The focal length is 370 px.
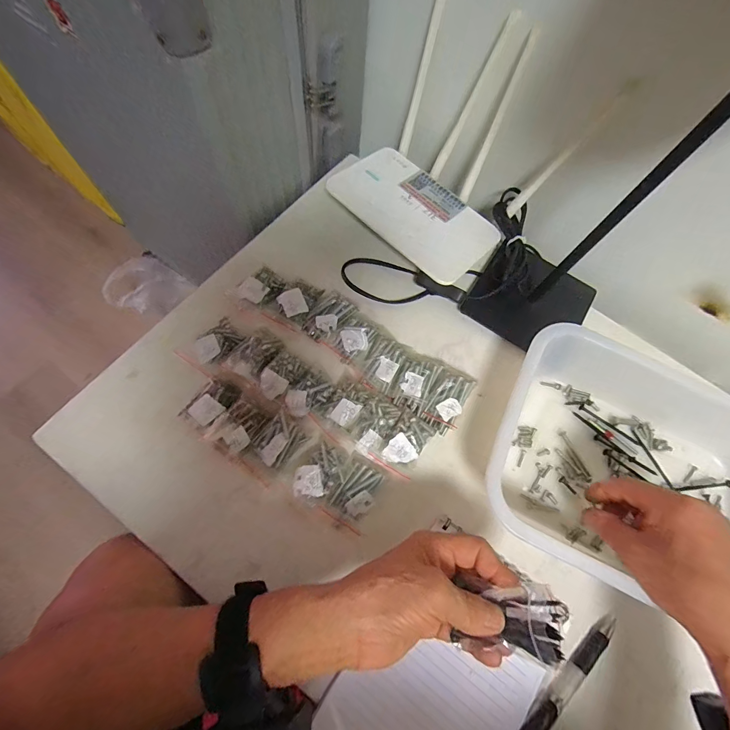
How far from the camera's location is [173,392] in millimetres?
369

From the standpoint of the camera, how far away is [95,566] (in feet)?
1.016

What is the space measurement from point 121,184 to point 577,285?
766mm

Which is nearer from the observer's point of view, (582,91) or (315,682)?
(315,682)

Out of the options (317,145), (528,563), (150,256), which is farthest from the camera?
(150,256)

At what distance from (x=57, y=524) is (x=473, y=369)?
108.4 centimetres

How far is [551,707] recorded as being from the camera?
30.3cm

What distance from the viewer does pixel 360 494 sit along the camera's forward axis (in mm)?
342

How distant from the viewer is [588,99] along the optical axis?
38.4cm

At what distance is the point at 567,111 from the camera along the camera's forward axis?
398 millimetres

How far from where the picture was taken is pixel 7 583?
884 mm

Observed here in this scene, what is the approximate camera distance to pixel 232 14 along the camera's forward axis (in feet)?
0.922

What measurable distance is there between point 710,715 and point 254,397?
0.431 meters

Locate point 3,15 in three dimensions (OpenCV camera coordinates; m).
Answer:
(-0.403, -0.390, 0.407)

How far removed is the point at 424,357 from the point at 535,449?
0.492ft

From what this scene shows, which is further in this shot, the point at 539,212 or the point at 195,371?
the point at 539,212

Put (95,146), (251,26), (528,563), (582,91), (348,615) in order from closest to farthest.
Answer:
(348,615) < (251,26) < (528,563) < (582,91) < (95,146)

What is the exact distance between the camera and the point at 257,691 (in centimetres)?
22.9

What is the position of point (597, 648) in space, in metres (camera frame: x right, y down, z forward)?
(0.205, 0.250, 0.323)

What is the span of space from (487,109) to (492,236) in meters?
0.140

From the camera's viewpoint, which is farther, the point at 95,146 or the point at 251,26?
the point at 95,146

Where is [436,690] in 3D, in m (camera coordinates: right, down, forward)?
(0.061, 0.276, 0.309)

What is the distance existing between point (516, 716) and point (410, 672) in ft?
0.306
